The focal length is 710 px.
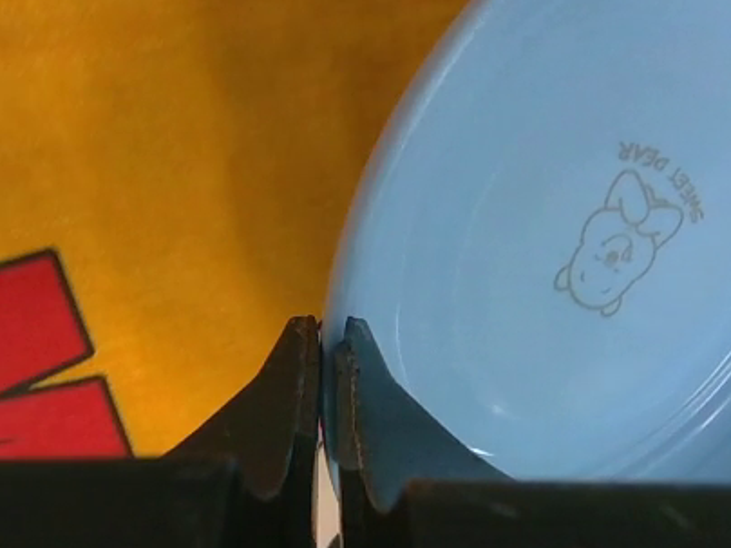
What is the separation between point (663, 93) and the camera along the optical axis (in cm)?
17.2

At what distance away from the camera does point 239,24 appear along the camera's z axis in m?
0.171

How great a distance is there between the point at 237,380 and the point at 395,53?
107 millimetres

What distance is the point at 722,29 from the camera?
6.70 inches

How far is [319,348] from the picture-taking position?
0.124 m

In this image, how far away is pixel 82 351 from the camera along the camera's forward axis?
19.1cm

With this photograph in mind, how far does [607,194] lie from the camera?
18.0 cm

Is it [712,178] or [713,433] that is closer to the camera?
[712,178]

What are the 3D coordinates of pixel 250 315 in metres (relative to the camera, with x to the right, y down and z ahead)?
(-0.034, 0.012, 0.209)

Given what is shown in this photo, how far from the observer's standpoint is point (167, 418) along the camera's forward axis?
21.2 cm

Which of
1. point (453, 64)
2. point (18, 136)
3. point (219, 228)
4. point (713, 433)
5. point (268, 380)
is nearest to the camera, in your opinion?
point (268, 380)

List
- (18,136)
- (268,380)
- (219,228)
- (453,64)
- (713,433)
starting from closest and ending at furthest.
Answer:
(268,380) → (453,64) → (18,136) → (219,228) → (713,433)

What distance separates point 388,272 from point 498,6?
58 millimetres

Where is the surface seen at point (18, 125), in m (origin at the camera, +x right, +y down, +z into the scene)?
(-0.082, -0.035, 0.160)

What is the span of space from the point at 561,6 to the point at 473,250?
0.184ft

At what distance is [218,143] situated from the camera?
18.2 centimetres

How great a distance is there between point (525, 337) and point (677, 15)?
0.281 feet

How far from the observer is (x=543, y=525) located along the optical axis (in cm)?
3.3

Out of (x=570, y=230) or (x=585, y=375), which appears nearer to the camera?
(x=570, y=230)

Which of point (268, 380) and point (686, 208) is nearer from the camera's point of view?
point (268, 380)

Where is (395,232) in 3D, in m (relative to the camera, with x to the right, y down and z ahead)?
(0.006, -0.009, 0.150)

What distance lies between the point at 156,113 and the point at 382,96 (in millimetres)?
63
